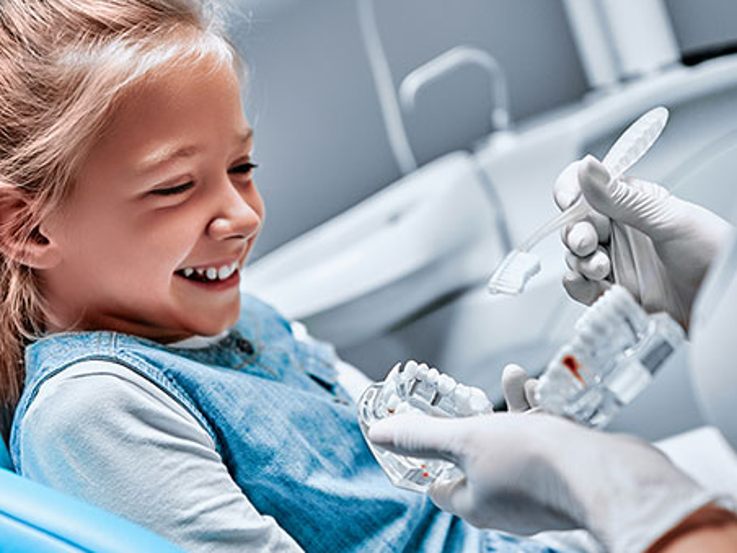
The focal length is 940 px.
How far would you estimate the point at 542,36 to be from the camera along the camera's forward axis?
62.2 inches

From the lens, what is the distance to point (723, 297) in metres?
0.37

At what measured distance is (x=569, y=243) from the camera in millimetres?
606

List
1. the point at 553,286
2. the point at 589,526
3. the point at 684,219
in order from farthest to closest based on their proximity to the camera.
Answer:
the point at 553,286 → the point at 684,219 → the point at 589,526

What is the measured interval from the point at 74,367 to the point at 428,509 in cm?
31

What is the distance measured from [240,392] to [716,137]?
874mm

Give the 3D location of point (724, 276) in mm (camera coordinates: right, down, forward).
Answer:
(140, 0, 374)

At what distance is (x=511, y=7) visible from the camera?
1574mm

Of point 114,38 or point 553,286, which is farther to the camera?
point 553,286

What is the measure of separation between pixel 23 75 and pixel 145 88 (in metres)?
0.11

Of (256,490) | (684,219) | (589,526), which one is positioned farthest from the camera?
(256,490)

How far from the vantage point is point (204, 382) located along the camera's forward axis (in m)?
0.72

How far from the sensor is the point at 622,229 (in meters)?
0.61

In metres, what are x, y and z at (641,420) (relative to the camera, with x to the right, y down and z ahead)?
(0.37, 0.20, 1.30)

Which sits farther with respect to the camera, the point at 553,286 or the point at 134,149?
the point at 553,286

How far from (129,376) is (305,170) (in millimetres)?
897

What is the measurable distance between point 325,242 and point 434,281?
0.19 m

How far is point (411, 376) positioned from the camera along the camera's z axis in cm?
64

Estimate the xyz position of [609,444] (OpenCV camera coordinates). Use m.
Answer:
(0.10, 0.07, 0.41)

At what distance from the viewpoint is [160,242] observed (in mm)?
738

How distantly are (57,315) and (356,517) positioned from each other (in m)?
0.30

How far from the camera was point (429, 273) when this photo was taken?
4.57 ft

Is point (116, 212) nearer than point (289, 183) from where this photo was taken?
Yes
